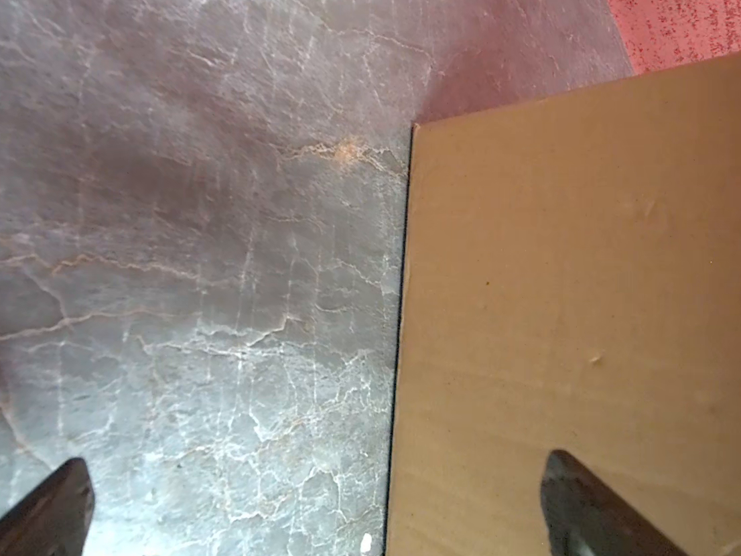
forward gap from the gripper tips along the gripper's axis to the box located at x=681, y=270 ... 5.9 cm
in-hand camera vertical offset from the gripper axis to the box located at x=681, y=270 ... up: 1.1 cm
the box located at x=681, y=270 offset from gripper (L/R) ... right: 11.7 cm
